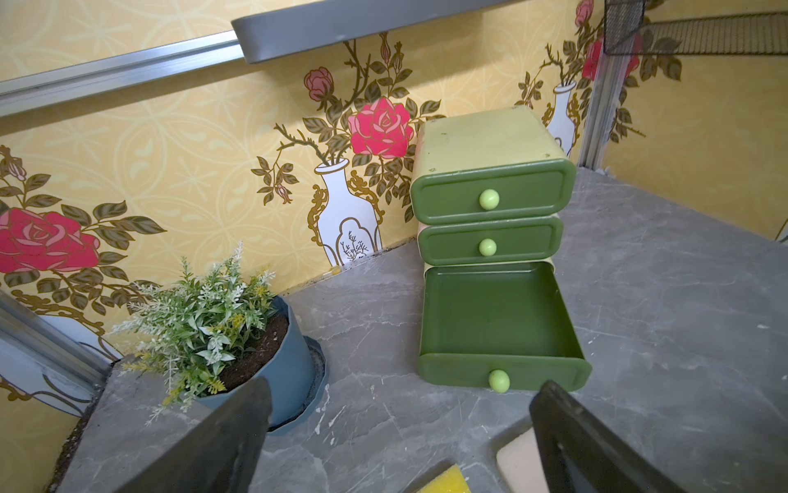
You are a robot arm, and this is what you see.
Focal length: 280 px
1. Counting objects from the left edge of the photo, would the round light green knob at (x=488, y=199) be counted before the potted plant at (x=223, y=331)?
No
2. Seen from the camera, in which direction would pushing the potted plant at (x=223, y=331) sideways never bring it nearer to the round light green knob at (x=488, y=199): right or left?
Left
